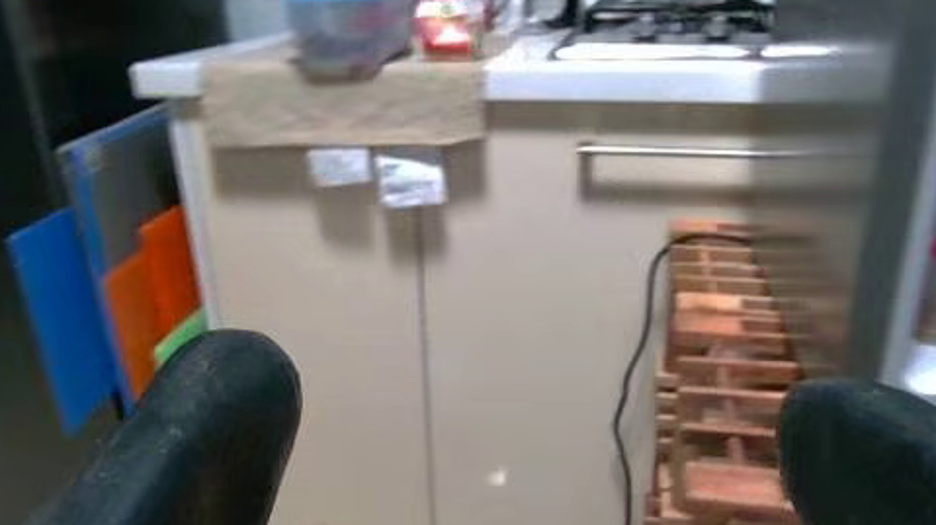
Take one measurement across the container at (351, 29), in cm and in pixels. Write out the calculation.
Real size ≈ 12.5 cm
Endpoints: (293, 32), (412, 27)
Apparent size = √((412 - 293)² + (32 - 27)²) = 119 px
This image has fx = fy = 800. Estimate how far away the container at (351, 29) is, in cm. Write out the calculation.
Depth = focal length × real size / apparent size = 800 × 12.5 / 119 = 84.0 cm
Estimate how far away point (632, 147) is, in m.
0.828
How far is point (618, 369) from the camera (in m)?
0.937
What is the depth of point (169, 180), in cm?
100.4
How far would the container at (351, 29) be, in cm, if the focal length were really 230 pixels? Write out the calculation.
Depth = focal length × real size / apparent size = 230 × 12.5 / 119 = 24.2 cm
